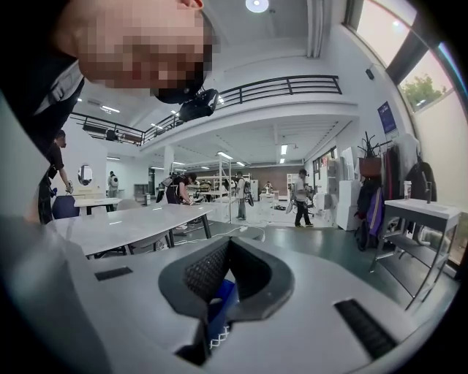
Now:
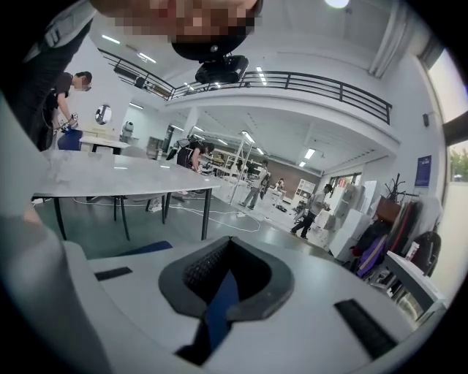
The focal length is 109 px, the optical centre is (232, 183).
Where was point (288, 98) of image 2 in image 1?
[246, 110]
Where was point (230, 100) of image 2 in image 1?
[197, 129]
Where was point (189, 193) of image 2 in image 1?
[188, 226]
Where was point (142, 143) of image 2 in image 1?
[128, 193]
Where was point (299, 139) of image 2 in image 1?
[270, 140]
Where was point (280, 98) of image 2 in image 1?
[240, 113]
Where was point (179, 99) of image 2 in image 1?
[151, 141]
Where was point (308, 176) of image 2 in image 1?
[292, 169]
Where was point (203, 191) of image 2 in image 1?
[200, 219]
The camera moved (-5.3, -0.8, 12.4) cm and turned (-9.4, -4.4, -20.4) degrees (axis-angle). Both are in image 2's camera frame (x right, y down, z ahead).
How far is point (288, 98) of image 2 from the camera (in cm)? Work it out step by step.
Same point in image 1: (246, 110)
Lens distortion: too large to triangulate
Estimated depth ≈ 178.7 cm
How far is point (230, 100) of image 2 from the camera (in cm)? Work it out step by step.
Same point in image 1: (197, 129)
Lens distortion: too large to triangulate
Estimated depth ≈ 246.0 cm
